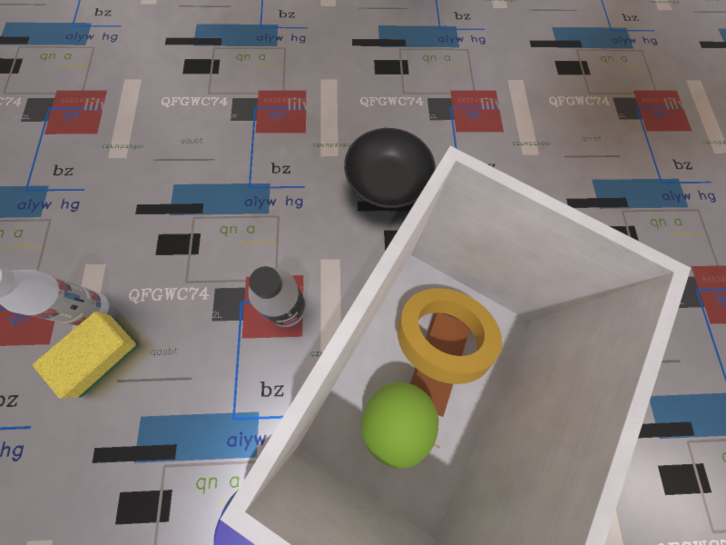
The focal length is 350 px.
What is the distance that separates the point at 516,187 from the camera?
0.904 feet

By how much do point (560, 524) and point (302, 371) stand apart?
295mm

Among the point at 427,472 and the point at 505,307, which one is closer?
the point at 427,472

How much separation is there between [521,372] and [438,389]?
0.317ft

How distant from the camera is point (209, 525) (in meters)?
0.387

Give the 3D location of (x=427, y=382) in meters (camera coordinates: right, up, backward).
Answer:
(0.077, -0.130, -0.416)

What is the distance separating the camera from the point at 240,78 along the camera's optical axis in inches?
22.53

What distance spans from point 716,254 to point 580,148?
24.3cm

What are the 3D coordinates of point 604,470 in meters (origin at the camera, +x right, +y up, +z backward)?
(0.152, -0.124, -0.221)

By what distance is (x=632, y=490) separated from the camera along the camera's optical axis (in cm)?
41.3

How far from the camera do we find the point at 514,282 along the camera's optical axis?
1.307 ft

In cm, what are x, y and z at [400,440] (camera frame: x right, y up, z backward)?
(3.5, -15.7, -32.9)

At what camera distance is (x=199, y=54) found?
58.4 cm

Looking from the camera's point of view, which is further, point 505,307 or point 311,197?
point 311,197

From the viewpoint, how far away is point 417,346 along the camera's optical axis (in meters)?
0.372

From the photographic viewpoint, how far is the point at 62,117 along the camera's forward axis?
0.538 metres

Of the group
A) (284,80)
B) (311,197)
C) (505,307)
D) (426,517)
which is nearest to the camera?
(426,517)

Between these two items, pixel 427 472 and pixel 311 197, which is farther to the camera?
pixel 311 197

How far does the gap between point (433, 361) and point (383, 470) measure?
15.2cm

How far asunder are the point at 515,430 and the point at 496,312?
159 mm

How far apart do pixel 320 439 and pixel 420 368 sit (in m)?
0.150

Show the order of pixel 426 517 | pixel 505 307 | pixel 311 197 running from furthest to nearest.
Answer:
pixel 311 197, pixel 505 307, pixel 426 517

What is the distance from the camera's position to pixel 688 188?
1.773 ft
